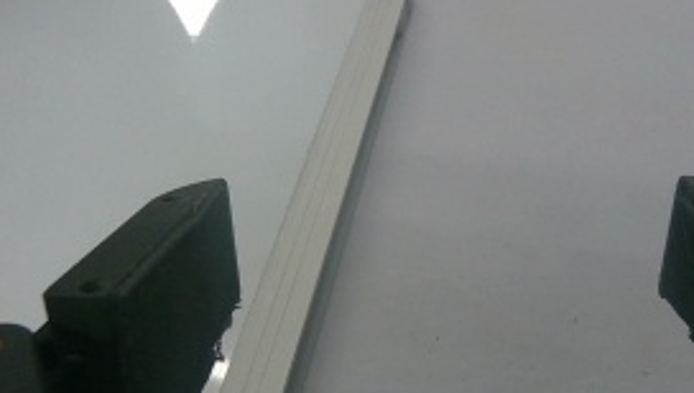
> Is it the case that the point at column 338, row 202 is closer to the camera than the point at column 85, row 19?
Yep.
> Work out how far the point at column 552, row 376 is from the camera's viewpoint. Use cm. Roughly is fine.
15cm.
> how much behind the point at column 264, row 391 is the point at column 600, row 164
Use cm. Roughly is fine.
4cm.
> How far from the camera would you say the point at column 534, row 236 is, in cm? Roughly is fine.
17cm.
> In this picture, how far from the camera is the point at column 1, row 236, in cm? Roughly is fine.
20cm.
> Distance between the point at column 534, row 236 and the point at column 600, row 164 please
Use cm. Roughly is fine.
4cm.
